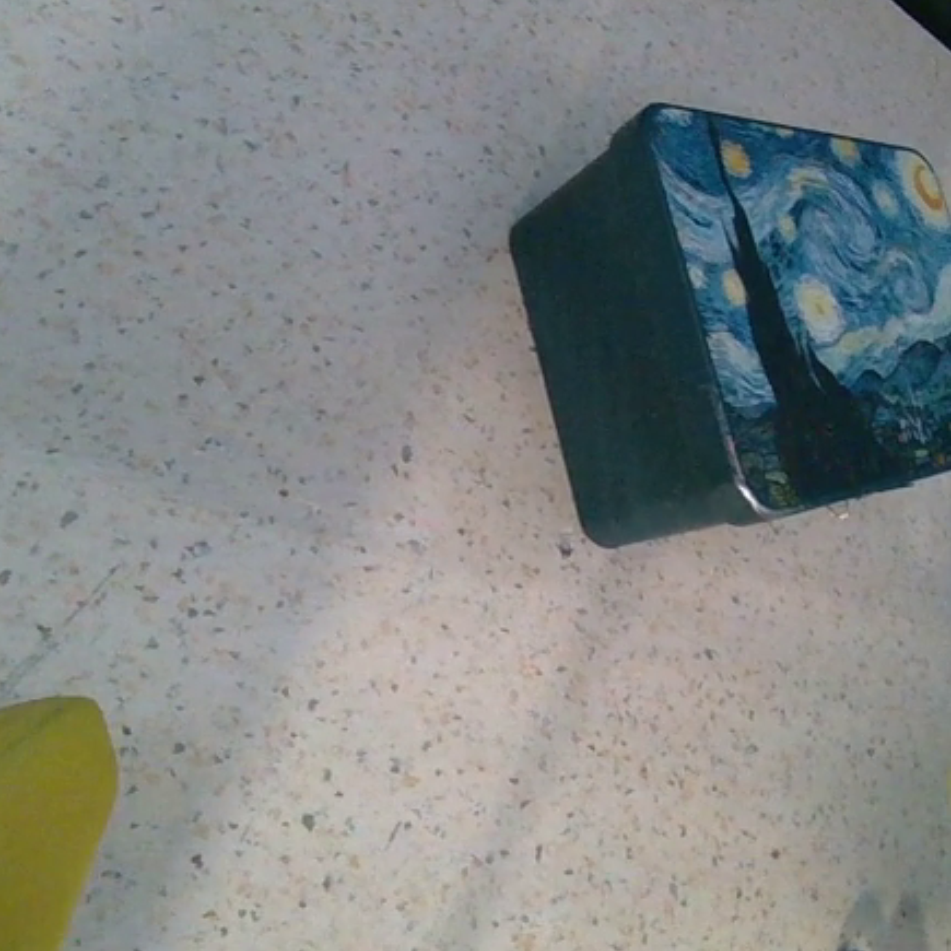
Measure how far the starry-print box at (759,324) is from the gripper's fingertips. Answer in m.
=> around 0.189 meters
